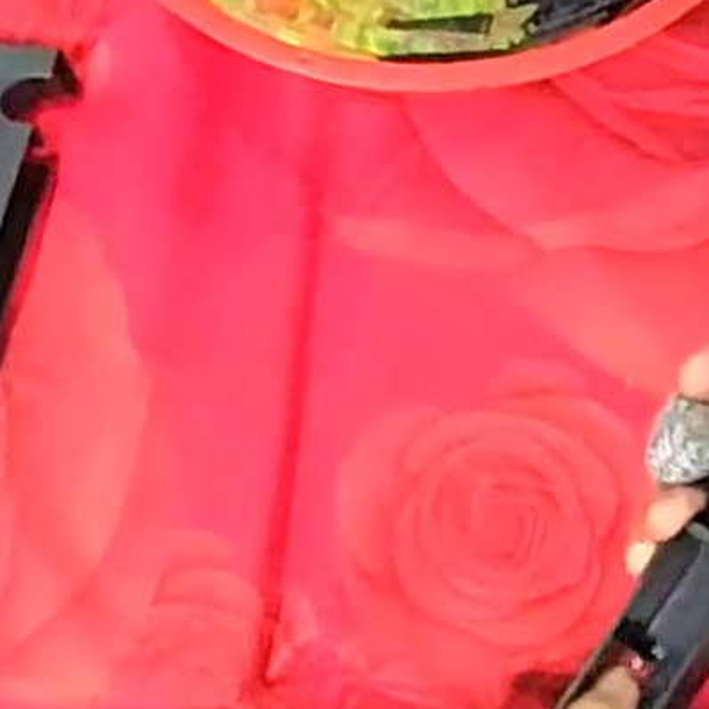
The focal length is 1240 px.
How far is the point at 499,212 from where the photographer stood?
1.448 feet

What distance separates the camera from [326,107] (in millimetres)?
467

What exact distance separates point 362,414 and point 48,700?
0.448 ft

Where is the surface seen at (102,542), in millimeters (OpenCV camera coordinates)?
(-83, 62, 415)

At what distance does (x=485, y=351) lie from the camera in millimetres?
433

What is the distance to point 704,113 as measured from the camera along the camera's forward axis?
0.460 m

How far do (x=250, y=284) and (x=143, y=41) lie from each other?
0.112 metres

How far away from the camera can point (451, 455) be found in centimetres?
42.3

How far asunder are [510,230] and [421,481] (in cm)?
9.5

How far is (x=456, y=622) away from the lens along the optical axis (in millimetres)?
402

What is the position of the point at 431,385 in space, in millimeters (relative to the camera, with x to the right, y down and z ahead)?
(27, 11, 431)

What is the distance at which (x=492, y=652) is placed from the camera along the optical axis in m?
0.398

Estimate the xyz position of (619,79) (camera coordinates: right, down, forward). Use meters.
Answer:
(0.101, -0.105, 0.461)

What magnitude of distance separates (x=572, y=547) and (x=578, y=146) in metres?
0.148

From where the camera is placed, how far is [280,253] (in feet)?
1.478

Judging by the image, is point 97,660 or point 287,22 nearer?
point 97,660

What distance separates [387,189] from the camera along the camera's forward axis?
1.483 feet

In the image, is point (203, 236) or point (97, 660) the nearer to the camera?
point (97, 660)

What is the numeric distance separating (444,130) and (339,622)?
18.1 centimetres

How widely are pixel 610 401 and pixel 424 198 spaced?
10.0 cm
